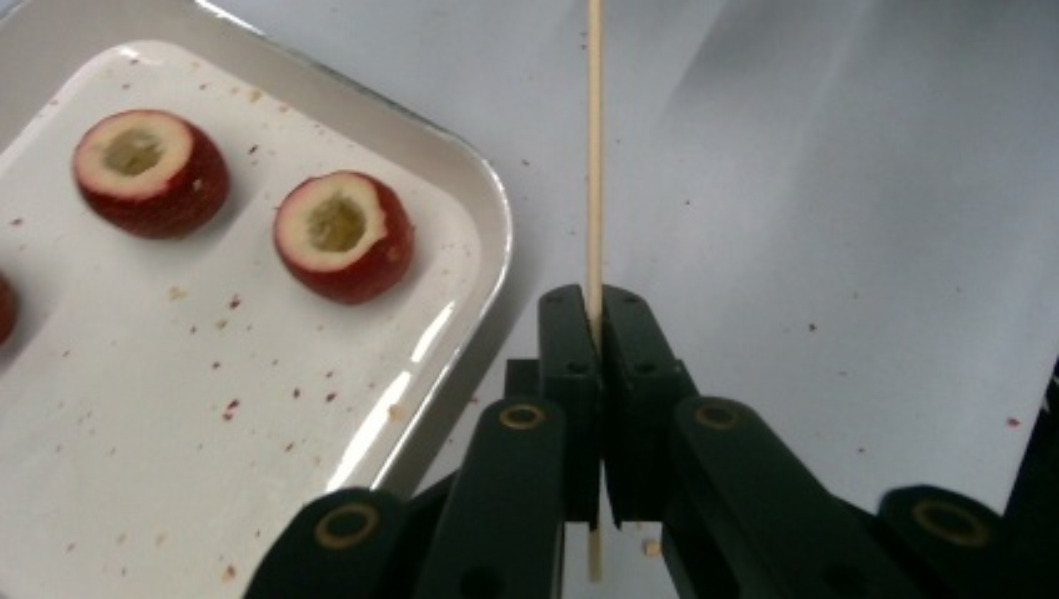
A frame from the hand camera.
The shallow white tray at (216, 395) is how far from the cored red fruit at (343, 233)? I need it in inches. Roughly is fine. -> 2
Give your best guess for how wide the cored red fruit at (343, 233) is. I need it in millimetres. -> 29
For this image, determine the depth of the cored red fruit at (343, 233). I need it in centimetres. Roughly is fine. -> 13
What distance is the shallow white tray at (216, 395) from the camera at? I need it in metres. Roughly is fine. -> 0.13
